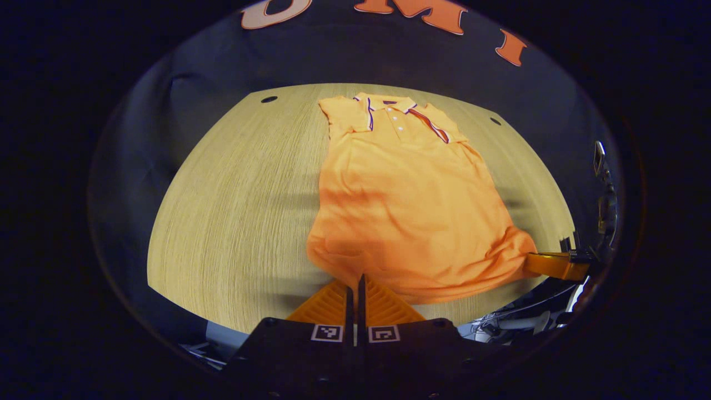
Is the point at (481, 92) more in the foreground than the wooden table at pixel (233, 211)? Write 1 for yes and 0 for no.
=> 0
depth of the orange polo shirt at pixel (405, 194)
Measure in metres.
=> The camera is 0.235 m from the orange polo shirt at pixel (405, 194).
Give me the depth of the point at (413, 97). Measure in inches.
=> Close to 18.2 in.
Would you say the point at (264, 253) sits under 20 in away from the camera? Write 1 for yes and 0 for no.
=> 1
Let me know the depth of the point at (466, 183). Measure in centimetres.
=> Roughly 25.2 cm from the viewpoint.
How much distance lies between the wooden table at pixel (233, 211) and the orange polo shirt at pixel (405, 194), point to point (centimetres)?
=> 25.0 cm
